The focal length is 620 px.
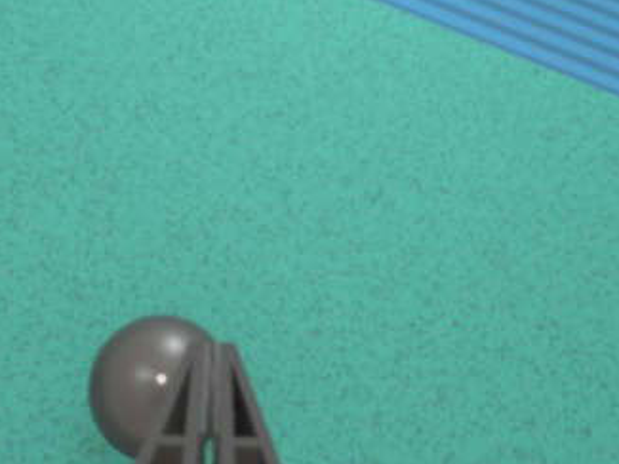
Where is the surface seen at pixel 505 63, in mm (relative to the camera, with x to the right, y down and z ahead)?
(93, -82, 310)

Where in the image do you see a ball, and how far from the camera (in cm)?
[141,377], 17.9 cm

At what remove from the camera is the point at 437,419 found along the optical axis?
0.244 meters

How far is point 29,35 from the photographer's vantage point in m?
0.256

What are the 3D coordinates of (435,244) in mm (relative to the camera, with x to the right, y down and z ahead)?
(51, 5, 268)

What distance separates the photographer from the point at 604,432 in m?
0.258

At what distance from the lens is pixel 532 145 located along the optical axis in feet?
0.973

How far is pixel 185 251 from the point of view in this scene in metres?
0.241

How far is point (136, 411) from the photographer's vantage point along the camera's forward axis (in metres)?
0.177

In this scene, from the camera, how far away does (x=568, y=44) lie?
4.246 feet

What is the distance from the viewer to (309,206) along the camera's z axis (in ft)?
0.854
